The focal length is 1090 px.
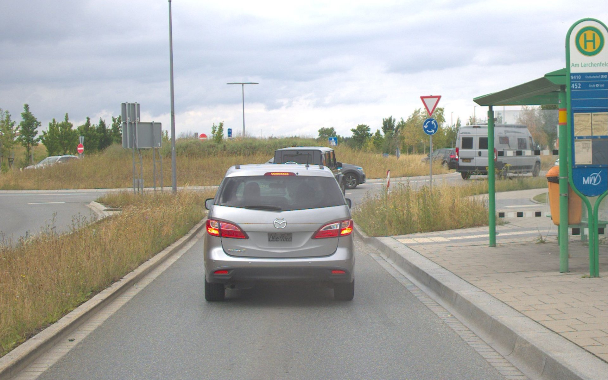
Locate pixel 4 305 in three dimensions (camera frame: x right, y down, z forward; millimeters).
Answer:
(-2821, 1126, 10300)

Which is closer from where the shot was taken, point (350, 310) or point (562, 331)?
point (562, 331)

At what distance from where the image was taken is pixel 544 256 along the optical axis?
15669mm

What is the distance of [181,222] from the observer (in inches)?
886

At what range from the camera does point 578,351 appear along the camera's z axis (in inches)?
317

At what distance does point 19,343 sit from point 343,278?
4.02 metres

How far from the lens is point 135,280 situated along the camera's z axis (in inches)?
555

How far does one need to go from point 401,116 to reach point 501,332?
28.3m

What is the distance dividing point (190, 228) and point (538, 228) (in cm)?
747

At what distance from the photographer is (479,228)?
22.6 m

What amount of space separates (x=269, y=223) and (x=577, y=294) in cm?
335

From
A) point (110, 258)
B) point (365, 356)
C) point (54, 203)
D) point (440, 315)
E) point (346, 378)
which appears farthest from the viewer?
point (54, 203)

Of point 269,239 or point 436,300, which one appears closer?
point 269,239

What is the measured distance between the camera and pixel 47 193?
150 feet

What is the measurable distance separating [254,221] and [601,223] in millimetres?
5821

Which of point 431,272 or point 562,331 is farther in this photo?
point 431,272

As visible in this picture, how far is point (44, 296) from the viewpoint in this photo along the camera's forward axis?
454 inches

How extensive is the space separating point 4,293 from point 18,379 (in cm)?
332

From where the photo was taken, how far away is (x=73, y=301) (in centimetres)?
1111

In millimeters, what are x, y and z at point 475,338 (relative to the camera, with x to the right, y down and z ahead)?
(1588, 1385, 9954)

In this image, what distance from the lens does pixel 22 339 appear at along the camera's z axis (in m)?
8.84

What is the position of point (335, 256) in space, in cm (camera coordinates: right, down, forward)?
(37, 76, 1185)

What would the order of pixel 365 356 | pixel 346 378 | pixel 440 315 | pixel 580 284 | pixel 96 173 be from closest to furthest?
pixel 346 378 → pixel 365 356 → pixel 440 315 → pixel 580 284 → pixel 96 173
